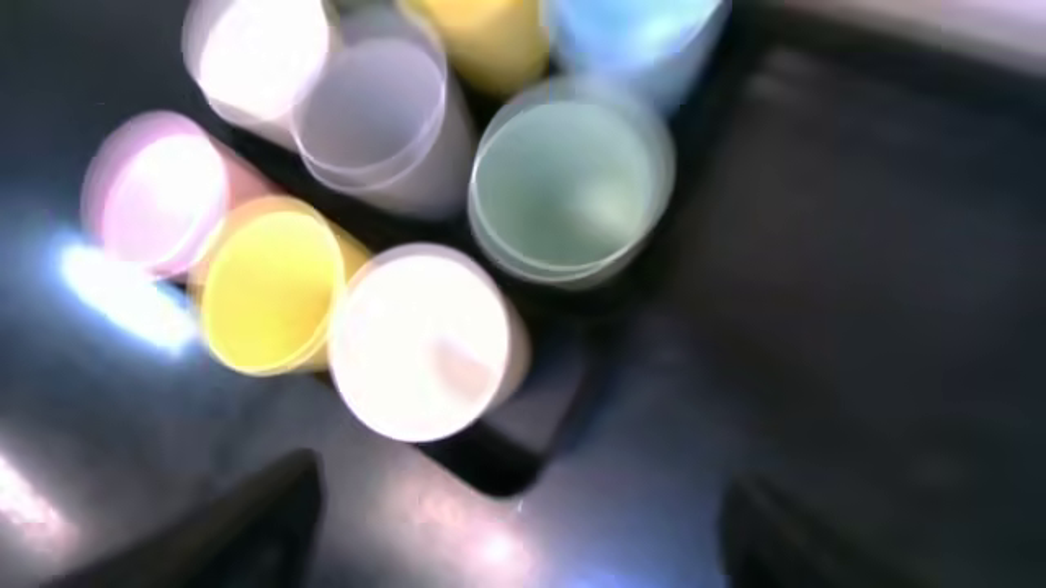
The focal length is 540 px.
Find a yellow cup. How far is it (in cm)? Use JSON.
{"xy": [281, 263], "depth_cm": 24.4}
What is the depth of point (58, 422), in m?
0.36
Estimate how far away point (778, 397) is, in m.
0.26
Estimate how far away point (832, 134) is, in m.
0.27
